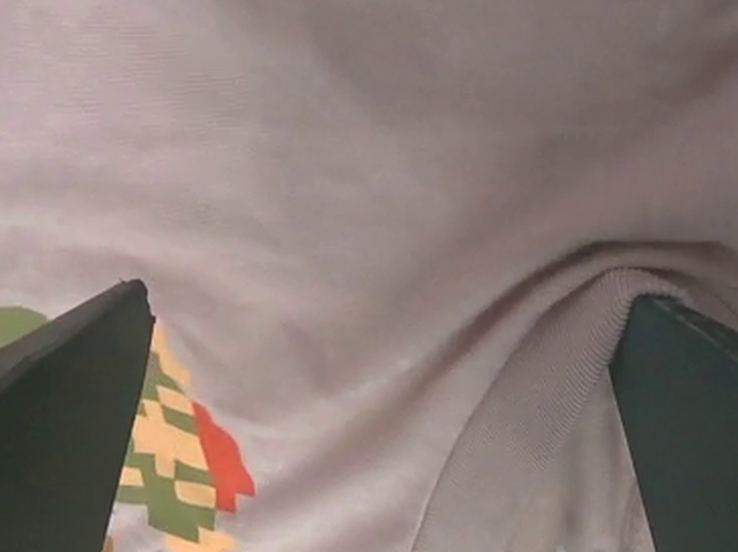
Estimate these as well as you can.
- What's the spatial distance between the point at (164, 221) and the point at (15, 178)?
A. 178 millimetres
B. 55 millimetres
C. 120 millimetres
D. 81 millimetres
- B
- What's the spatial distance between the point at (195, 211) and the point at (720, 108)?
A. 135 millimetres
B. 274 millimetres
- A
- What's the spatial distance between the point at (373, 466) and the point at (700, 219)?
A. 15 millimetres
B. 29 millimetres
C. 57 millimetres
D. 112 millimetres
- D
